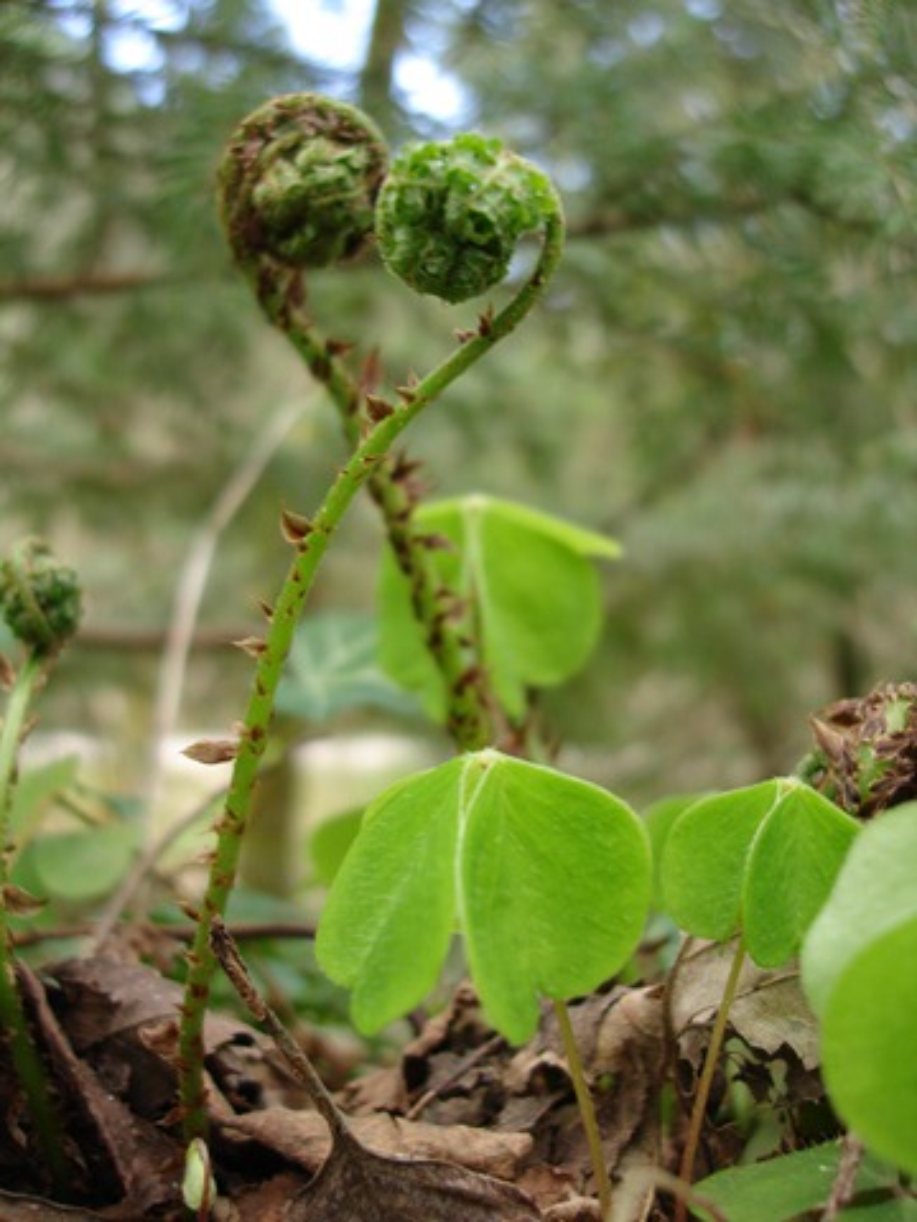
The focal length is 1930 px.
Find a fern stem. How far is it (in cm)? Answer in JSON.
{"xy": [278, 653], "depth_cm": 19.6}
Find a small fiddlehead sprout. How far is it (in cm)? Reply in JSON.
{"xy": [459, 215], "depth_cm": 19.5}
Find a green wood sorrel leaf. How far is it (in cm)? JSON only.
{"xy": [490, 889], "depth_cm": 20.0}
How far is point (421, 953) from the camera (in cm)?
19.9
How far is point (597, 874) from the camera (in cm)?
20.1
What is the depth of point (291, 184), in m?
0.228
